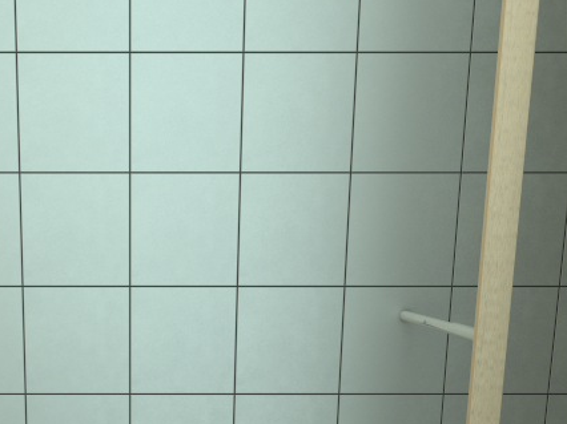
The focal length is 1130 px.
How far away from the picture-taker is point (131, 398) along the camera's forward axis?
347 cm

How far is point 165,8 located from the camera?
351cm

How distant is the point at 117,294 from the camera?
347 cm

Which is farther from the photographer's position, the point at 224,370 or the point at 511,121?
the point at 224,370

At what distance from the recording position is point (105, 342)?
346 cm

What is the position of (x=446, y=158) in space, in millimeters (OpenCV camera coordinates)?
(467, -134, 3602)

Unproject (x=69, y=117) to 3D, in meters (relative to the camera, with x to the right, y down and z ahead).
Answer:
(-0.62, -0.27, 3.46)

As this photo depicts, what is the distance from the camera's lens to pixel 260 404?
11.5 feet

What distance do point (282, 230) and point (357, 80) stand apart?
1.50 feet

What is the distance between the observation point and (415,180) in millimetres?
3590

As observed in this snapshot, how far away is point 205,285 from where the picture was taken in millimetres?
3504

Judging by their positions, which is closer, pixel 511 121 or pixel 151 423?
pixel 511 121

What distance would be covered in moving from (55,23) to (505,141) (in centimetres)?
139

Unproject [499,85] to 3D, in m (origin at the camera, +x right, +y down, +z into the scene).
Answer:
(0.46, -0.25, 2.74)

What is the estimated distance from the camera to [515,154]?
274 cm

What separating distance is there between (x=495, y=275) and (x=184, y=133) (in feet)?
3.77

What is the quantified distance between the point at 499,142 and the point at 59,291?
138 centimetres

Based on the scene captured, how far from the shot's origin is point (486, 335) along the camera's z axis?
2731 millimetres

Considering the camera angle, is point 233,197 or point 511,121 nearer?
point 511,121

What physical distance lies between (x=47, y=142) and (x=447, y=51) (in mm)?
1169

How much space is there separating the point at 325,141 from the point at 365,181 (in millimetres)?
164
